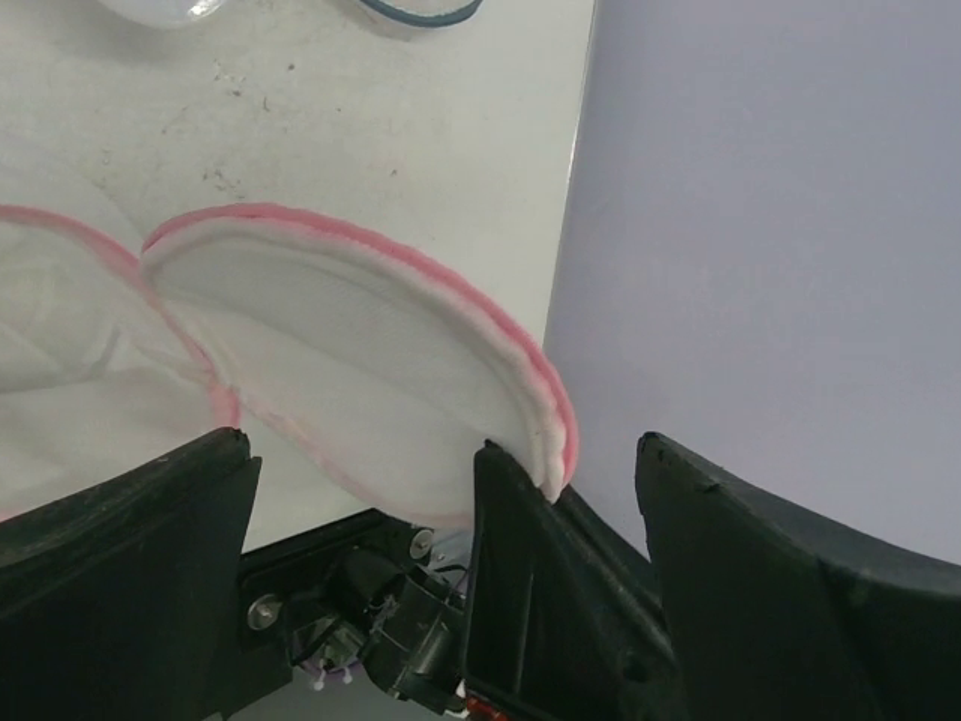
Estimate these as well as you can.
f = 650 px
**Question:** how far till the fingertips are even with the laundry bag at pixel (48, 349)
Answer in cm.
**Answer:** Looks like 14.4 centimeters.

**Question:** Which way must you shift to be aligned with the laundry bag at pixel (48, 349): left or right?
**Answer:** Easy: left.

